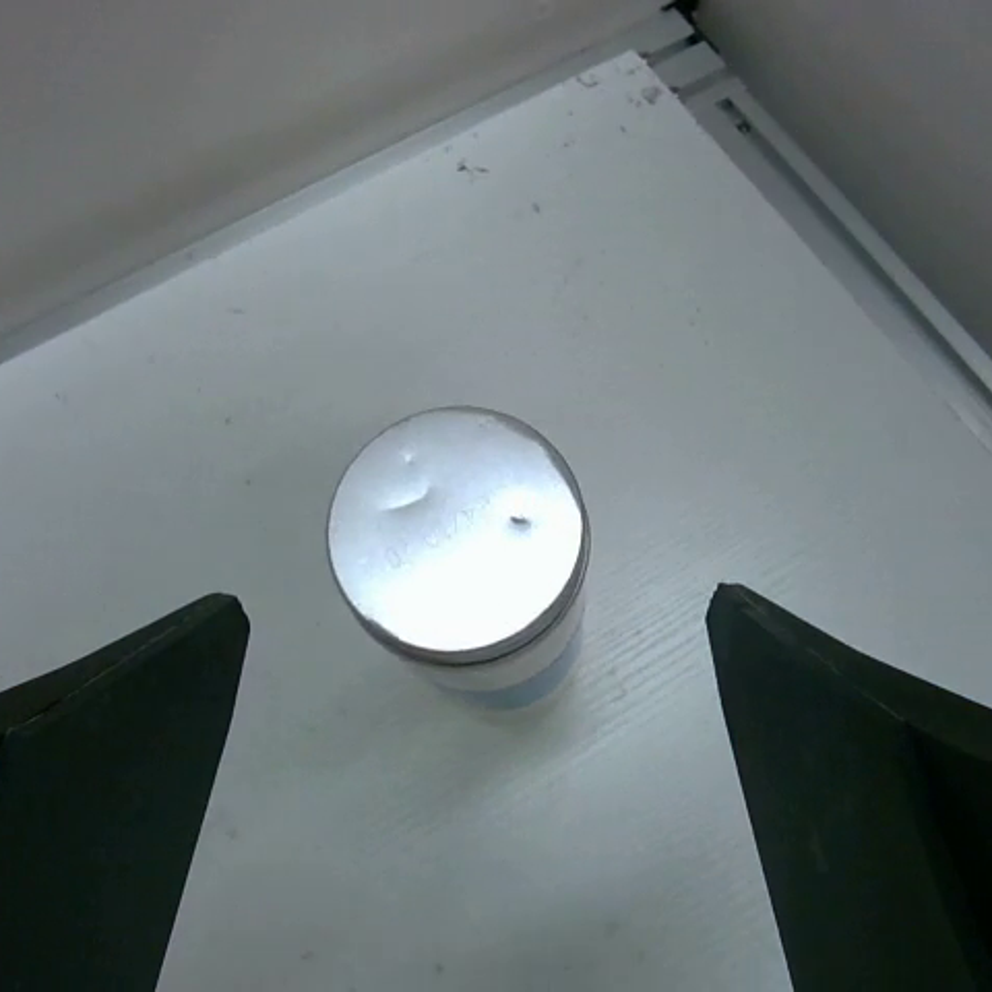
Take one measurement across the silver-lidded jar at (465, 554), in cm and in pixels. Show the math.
Actual size ≈ 5.7 cm
Edge pixels: (326, 529), (583, 575)
Size in the image = √((583 - 326)² + (575 - 529)²) = 261 px
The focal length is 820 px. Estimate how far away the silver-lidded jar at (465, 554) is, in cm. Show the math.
Distance = focal length · actual size / size in the image = 820 · 5.7 / 261 = 17.9 cm
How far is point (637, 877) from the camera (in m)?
0.285
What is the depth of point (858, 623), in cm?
31.1
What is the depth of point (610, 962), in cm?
27.7
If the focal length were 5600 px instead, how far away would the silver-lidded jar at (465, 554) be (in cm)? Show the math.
Distance = focal length · actual size / size in the image = 5600 · 5.7 / 261 = 122.3 cm
